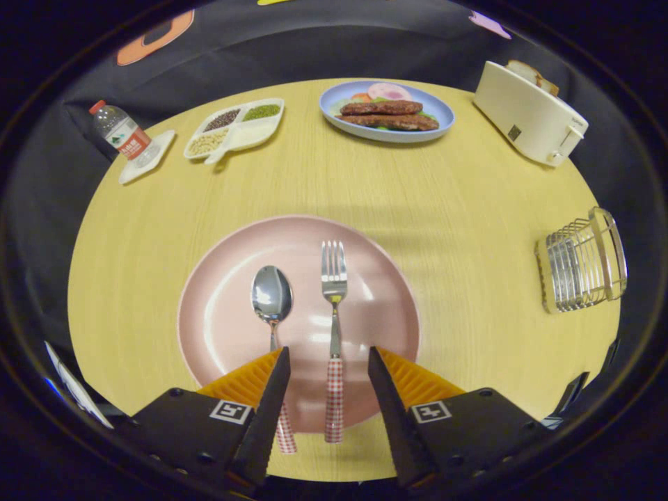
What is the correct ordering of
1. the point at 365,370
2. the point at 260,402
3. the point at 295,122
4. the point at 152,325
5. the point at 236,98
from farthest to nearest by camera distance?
1. the point at 236,98
2. the point at 295,122
3. the point at 152,325
4. the point at 365,370
5. the point at 260,402

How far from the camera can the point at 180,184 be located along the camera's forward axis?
25.8cm

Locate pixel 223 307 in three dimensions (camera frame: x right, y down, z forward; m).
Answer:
(-0.102, 0.059, 0.181)

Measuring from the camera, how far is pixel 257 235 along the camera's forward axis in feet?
0.63

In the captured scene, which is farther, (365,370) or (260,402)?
(365,370)

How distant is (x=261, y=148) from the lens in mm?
269

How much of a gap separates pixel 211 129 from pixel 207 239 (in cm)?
23.8

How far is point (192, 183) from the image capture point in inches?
10.08

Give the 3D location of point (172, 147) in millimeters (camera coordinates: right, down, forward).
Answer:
(-315, -234, 302)

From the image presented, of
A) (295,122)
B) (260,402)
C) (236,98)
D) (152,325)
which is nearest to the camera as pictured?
(260,402)

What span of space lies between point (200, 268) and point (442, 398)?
20.4 centimetres

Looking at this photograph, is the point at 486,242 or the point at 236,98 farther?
the point at 236,98

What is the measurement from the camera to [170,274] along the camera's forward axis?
208 millimetres

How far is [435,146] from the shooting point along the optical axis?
25.2cm

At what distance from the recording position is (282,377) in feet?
0.37

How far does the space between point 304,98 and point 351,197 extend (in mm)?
286

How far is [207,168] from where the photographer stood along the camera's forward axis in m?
0.26

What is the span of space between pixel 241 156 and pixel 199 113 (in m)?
0.30

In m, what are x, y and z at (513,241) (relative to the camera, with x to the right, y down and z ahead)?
(0.206, -0.013, 0.196)

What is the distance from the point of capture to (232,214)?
0.23 m

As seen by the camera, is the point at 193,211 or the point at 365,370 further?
the point at 193,211

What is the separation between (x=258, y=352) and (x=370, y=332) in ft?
0.32

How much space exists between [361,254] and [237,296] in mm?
117
